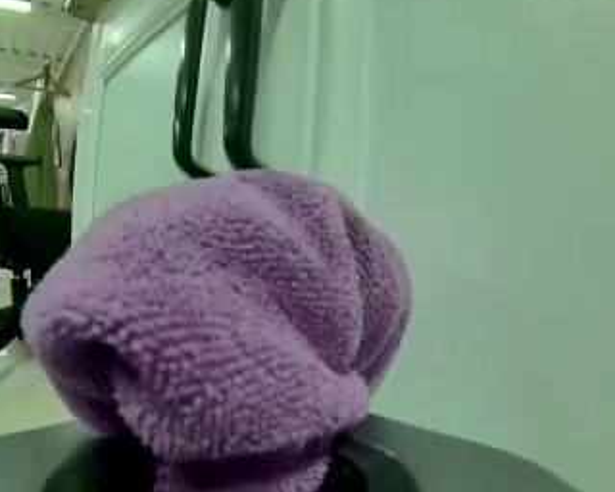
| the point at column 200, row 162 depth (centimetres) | 13.6 |
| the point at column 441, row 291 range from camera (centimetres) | 7.6 |
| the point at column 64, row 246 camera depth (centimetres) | 49.8 |
